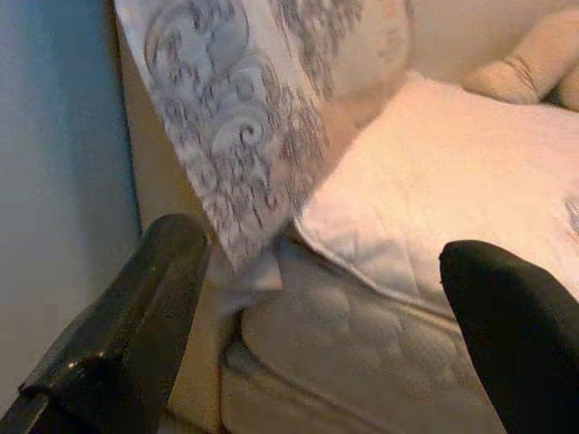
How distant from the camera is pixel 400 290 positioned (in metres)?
0.46

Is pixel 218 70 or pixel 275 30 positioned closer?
pixel 218 70

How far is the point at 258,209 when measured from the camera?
0.38m

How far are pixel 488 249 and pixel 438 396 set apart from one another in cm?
49.1

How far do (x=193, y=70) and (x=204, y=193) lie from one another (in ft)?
0.35

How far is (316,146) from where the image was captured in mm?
466

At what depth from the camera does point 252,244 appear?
38.8 centimetres

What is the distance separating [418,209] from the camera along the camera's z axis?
0.52 m

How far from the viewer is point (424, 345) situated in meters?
0.47

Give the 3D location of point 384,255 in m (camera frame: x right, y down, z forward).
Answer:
(0.117, 0.048, 0.466)

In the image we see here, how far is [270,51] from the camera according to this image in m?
0.37

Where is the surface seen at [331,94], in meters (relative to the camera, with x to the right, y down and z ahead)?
(0.064, -0.203, 0.606)

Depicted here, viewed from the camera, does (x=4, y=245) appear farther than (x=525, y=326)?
Yes

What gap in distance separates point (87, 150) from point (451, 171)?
56.2 cm

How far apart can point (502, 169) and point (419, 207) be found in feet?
0.91

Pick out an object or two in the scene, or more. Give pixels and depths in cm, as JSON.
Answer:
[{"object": "patterned blanket", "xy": [244, 117], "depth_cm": 35.5}]

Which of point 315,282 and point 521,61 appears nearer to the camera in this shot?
point 315,282

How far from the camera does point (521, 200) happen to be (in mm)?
586
